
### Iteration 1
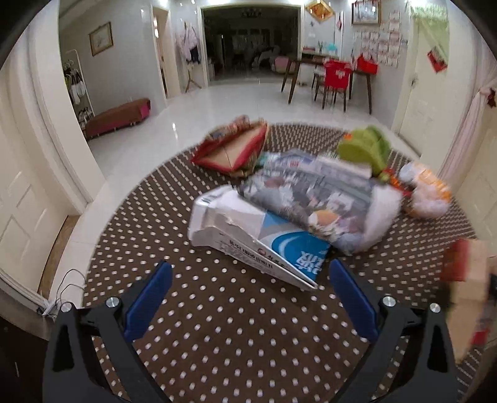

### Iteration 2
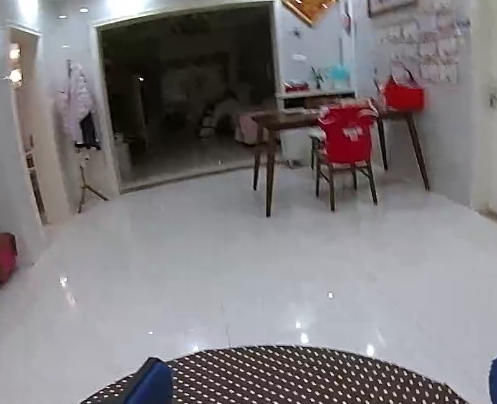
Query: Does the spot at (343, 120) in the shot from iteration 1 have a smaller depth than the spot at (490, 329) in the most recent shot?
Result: No
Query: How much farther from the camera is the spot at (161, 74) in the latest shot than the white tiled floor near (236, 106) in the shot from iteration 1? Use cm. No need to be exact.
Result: 248 cm
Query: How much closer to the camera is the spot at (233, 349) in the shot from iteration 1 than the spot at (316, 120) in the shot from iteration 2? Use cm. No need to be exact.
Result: 281 cm
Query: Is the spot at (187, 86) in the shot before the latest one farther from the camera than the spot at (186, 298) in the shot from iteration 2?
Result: Yes
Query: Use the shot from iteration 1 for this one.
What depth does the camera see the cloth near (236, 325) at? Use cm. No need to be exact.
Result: 12 cm
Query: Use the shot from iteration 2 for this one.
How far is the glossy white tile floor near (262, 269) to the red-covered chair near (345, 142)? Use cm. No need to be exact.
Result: 120 cm
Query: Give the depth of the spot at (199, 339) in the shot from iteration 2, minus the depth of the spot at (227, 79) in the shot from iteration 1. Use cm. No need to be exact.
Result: -206 cm
